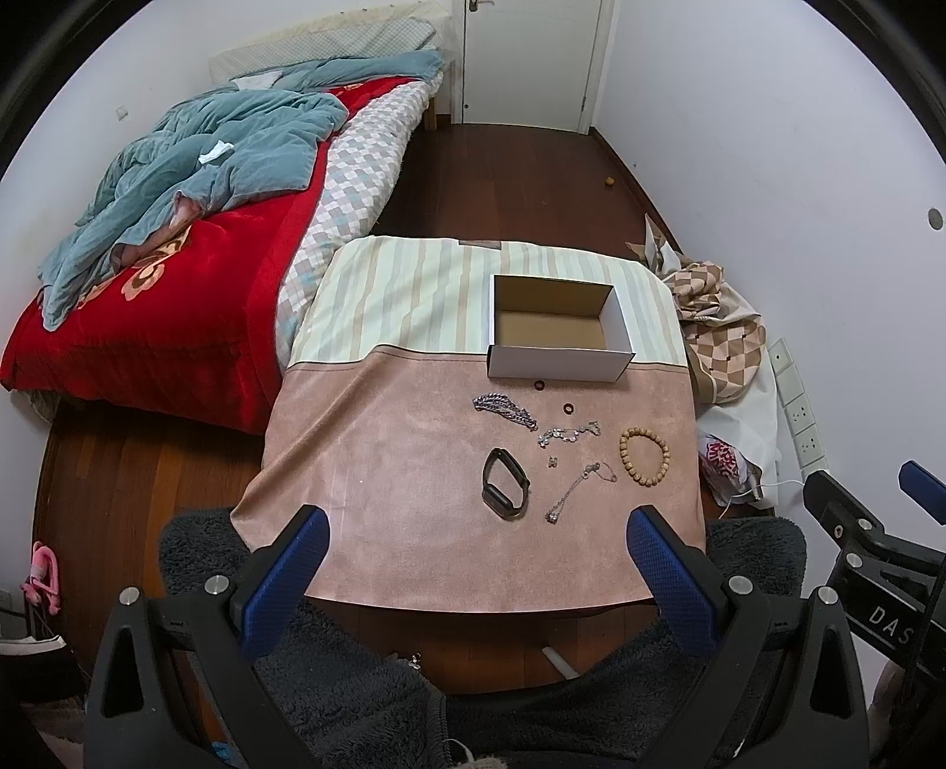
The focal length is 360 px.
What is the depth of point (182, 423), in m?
0.870
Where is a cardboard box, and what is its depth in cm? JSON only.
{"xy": [550, 326], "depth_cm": 50.7}
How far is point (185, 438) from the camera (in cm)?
85.3
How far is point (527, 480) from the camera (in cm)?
40.1
